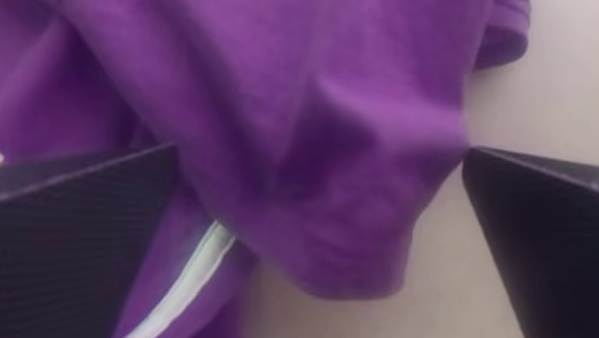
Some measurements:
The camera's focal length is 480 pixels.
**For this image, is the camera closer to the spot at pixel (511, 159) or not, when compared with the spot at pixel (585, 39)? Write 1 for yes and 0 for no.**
1

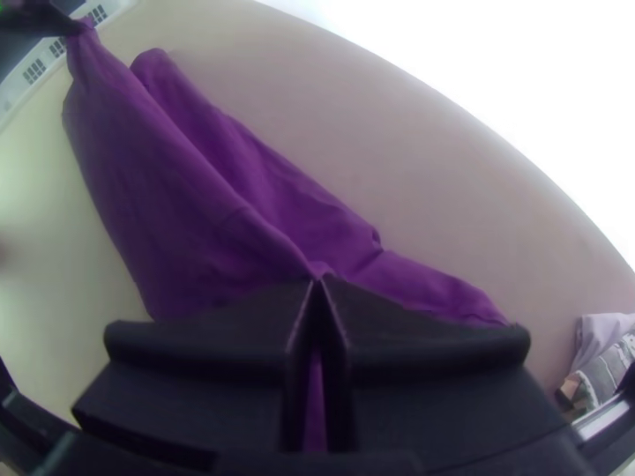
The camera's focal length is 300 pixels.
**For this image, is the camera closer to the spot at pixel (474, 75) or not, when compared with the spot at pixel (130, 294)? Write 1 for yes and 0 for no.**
0

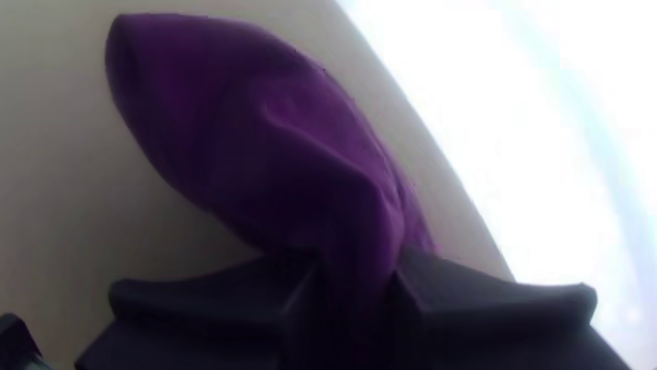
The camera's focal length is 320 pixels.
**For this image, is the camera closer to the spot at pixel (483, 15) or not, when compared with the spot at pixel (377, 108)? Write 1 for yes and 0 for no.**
0

